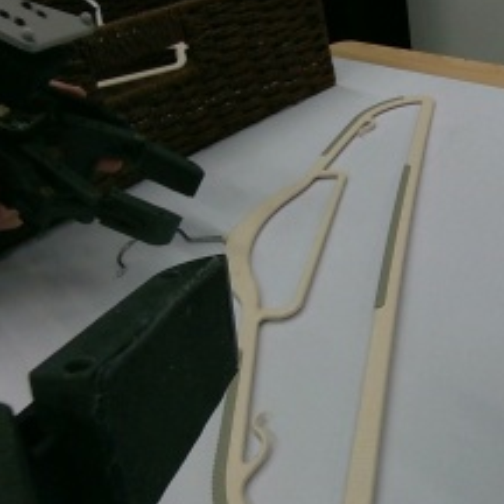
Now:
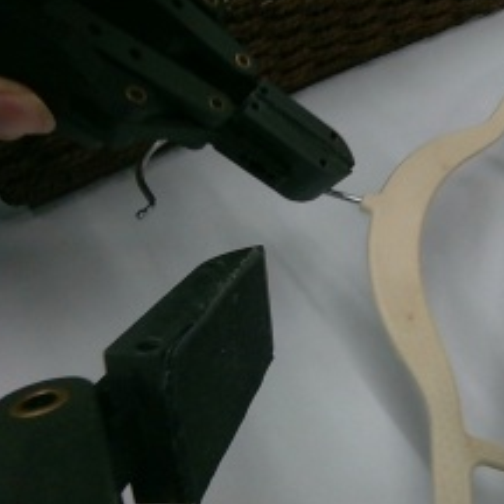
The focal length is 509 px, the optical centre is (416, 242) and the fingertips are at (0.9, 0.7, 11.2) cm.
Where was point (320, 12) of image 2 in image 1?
[164, 116]
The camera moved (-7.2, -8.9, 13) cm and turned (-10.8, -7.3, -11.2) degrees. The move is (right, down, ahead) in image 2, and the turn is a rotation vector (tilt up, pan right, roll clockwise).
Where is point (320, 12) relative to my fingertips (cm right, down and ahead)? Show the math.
In image 1: (164, 116)
Lens distortion: small
With the camera's turn undone = (164, 116) rotated by (10.8, 7.3, 11.2) degrees = (263, -25)
Disparity in x = 263 - 320 = -57 px
Pixels from centre = 263 - 416 = -153 px
Depth = (focal length · move right - pixels from centre · move ahead) / disparity = (509 · (-7.2) - (-153) · 13) / (-57) = (-3664.8 - (-1989)) / (-57) = -1675.8 / (-57) = 29.4 cm
Right of the camera = (x - centre x) · depth / focal length = (320 - 416) · 29.4 / 509 = -5.5 cm
Down from the camera = (y - centre y) · depth / focal length = (12 - 242) · 29.4 / 509 = -13.3 cm
Offset = (right, down, depth) - fingertips = (-5.5, -13.3, 29.4) - (0.9, 0.7, 11.2) = (-6.4, -14.0, 18.2) cm
Between the fingers? no
